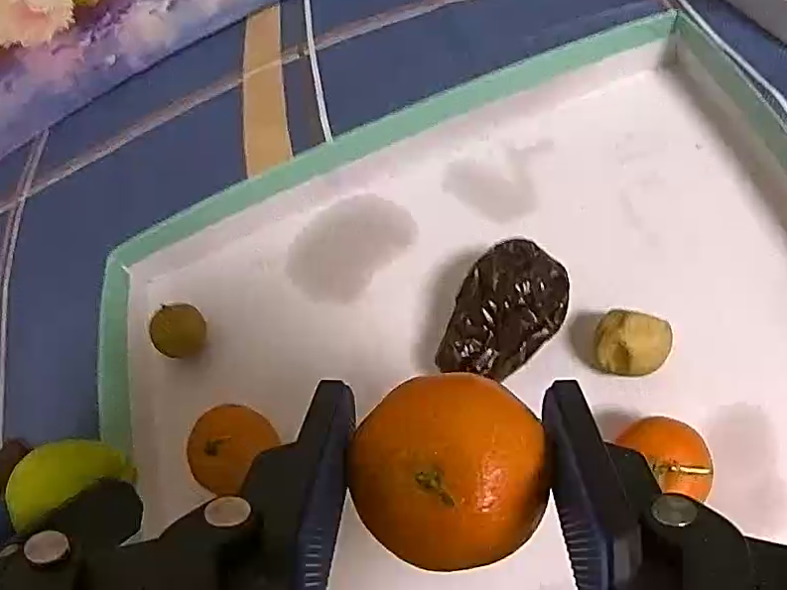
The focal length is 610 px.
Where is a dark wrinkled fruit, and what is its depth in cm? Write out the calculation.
Location: (513, 300)
Edges: (457, 295), (557, 331)
Size in pixels = sqrt((557 - 457)^2 + (331 - 295)^2) = 106 px
Real size ≈ 3.6 cm
Distance = focal length * real size / size in pixels = 610 * 3.6 / 106 = 20.7 cm
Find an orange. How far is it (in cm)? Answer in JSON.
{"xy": [447, 466], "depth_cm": 9.7}
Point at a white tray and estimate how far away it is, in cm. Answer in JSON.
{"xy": [629, 148], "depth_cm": 25.0}
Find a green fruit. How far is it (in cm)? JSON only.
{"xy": [56, 470], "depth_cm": 15.2}
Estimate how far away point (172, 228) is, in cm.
26.5
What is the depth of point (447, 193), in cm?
26.2
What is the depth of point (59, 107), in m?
0.40
